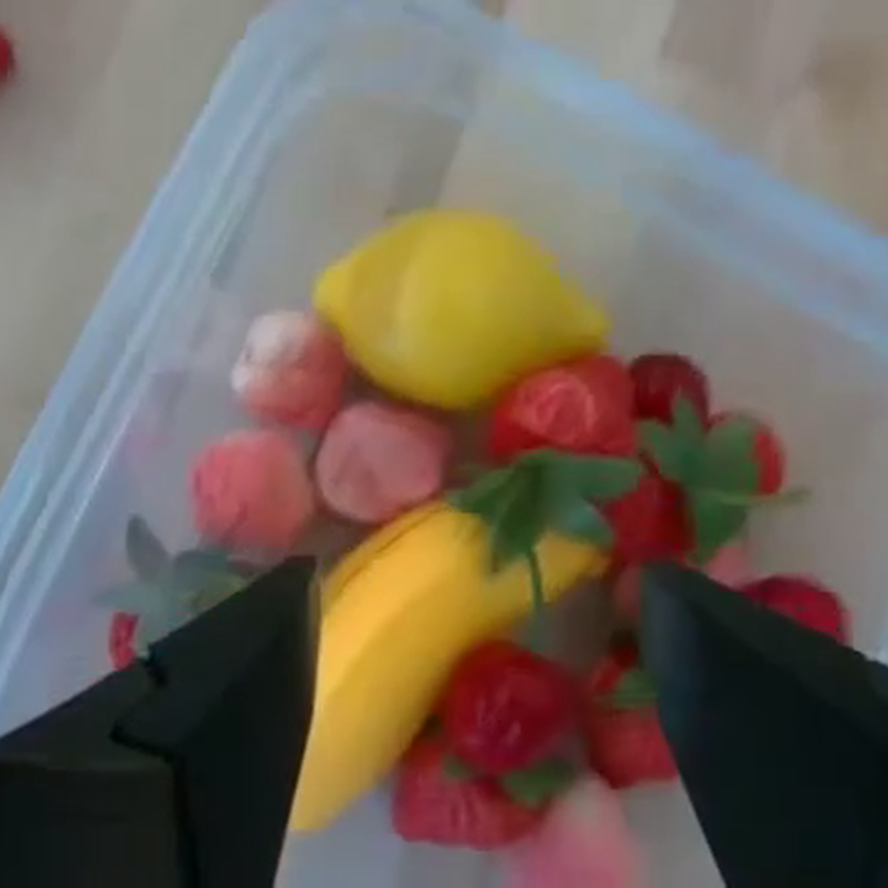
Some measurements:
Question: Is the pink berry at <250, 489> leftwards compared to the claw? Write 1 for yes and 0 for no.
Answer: 1

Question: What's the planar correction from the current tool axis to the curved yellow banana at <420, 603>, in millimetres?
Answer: 8 millimetres left / 28 millimetres down

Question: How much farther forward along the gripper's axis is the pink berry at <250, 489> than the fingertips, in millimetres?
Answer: 58 millimetres

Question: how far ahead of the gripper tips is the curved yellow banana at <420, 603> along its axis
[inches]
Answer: 1.8 inches

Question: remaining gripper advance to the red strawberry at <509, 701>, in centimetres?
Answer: 3.6 centimetres

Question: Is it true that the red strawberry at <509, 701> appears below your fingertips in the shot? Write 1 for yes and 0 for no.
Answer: 1

